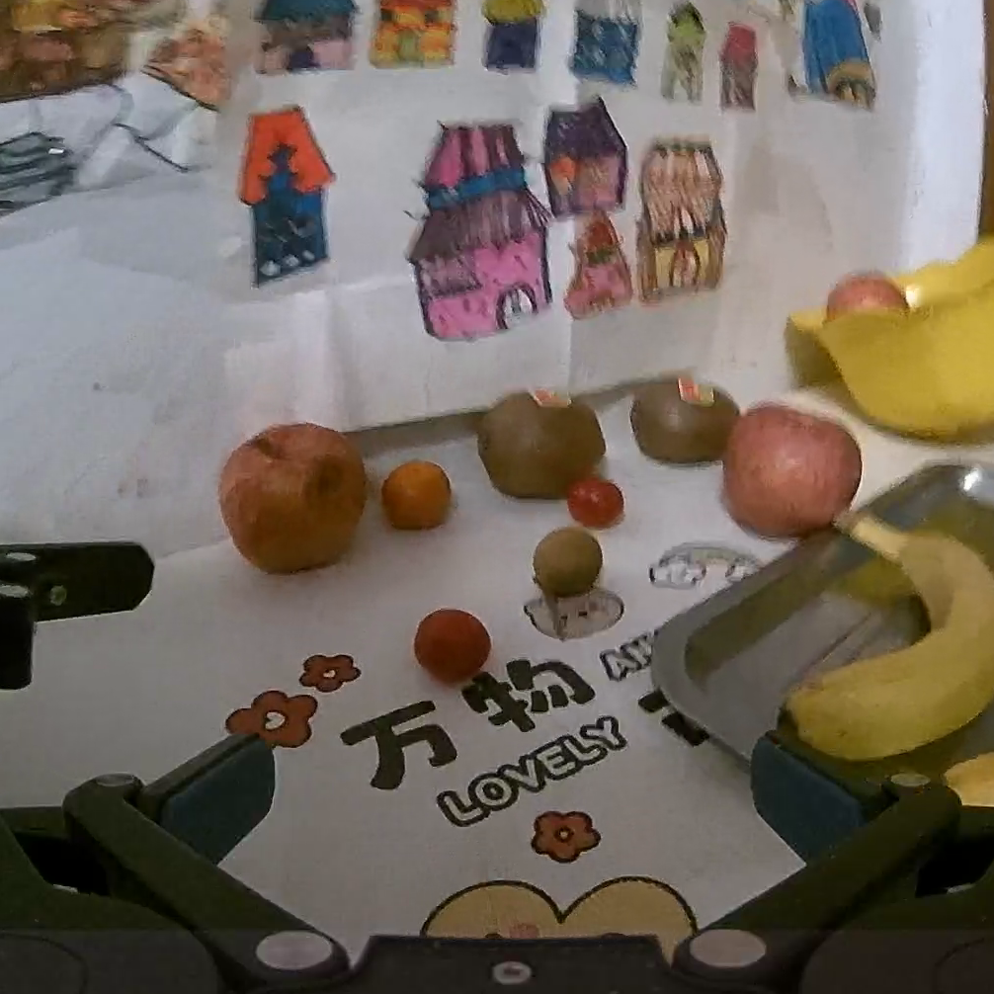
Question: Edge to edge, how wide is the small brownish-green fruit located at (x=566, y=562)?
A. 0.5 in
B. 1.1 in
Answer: B. 1.1 in

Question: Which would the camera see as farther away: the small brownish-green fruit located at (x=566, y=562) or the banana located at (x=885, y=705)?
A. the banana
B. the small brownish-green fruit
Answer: B. the small brownish-green fruit

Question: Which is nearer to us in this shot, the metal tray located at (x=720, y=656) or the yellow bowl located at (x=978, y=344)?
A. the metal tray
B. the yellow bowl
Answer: A. the metal tray

